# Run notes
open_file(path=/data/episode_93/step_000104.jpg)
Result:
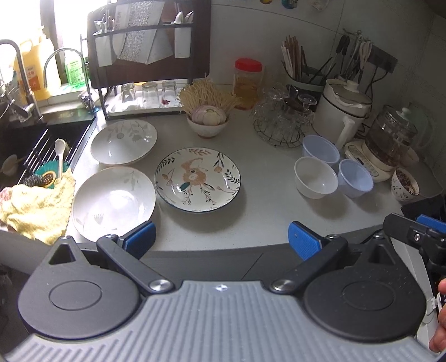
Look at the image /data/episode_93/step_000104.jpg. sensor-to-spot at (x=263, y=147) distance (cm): 58.7
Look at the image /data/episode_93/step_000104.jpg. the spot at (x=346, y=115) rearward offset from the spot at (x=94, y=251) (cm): 47.2
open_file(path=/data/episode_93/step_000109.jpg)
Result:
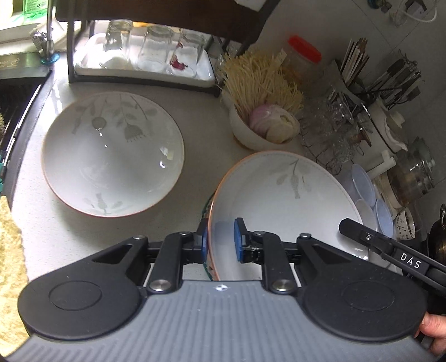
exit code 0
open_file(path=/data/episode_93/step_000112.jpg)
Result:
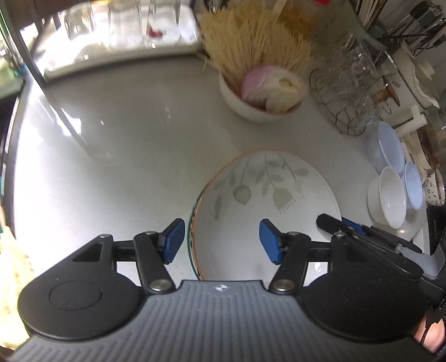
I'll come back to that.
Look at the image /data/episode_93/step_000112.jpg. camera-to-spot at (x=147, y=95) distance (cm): 26.8
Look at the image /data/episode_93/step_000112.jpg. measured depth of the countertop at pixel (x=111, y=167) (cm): 22.8
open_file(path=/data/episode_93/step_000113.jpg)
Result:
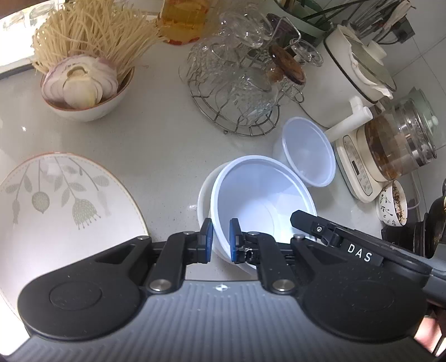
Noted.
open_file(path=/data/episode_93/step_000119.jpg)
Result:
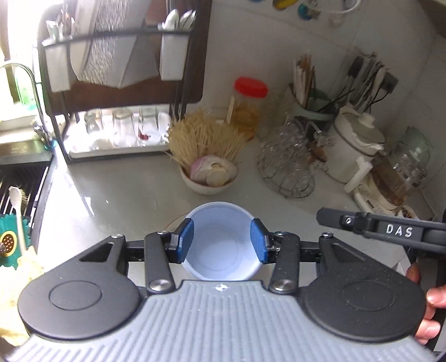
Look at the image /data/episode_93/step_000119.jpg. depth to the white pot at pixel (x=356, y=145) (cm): 49.0
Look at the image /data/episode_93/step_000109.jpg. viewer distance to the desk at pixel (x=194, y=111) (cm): 35.7
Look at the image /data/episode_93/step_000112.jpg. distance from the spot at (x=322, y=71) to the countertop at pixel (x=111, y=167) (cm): 37.0
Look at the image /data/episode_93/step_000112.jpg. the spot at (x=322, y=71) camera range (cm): 31.5
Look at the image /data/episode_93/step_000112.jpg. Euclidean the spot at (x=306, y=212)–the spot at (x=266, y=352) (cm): 24.0
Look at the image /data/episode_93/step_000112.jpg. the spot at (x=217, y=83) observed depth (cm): 30.6
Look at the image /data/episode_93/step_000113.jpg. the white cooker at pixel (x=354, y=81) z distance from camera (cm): 29.0
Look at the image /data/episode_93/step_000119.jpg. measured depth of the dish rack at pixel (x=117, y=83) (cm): 33.5
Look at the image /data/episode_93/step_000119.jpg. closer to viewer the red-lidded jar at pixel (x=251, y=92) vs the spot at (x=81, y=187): spot at (x=81, y=187)
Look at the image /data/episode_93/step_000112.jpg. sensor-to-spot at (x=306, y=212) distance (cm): 25.4
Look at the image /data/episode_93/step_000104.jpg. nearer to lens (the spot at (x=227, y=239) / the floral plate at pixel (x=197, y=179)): spot at (x=227, y=239)
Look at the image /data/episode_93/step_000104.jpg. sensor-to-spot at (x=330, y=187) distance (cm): 47.1
